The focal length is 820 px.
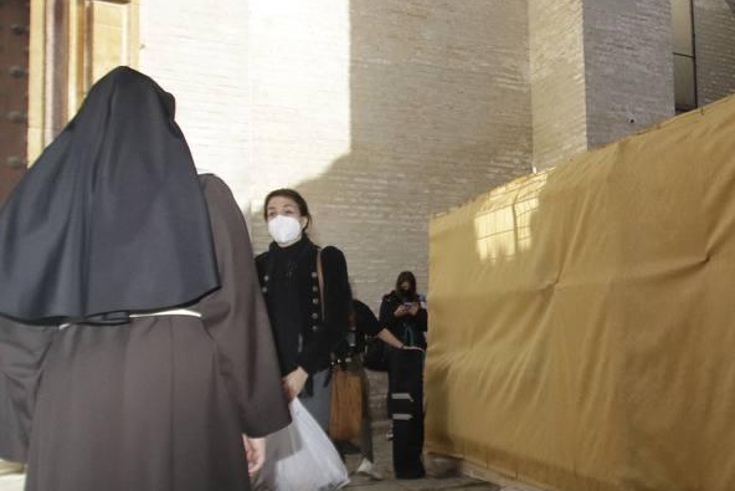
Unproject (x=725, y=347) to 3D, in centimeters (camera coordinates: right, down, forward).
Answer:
(164, 47, 352)

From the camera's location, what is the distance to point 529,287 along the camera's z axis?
5166 mm

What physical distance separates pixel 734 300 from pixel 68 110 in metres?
6.76

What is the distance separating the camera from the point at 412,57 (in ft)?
36.6

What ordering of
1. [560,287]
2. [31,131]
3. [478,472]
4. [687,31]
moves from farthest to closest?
1. [687,31]
2. [31,131]
3. [478,472]
4. [560,287]

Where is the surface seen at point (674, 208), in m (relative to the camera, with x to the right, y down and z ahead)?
(1.53, -0.19, 3.88)

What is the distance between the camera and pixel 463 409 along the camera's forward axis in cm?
606

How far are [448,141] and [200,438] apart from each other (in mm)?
9118

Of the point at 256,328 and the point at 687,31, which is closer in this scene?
the point at 256,328

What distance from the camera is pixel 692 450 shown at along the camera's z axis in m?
3.70

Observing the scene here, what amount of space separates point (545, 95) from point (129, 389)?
9.99m

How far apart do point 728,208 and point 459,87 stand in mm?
8051

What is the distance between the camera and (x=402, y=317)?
283 inches

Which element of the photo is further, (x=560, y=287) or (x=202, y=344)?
(x=560, y=287)

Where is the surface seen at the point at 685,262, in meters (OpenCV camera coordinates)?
(1.55, 0.08, 3.77)

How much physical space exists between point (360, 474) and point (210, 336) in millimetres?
4518

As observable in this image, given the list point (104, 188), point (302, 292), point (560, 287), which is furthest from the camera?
point (560, 287)

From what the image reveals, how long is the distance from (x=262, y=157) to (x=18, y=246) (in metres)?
7.89

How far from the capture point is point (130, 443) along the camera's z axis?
2323 millimetres

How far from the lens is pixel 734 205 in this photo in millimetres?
3505

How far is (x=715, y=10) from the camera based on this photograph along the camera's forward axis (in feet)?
45.4

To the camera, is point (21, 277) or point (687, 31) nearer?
point (21, 277)

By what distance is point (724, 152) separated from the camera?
11.7ft
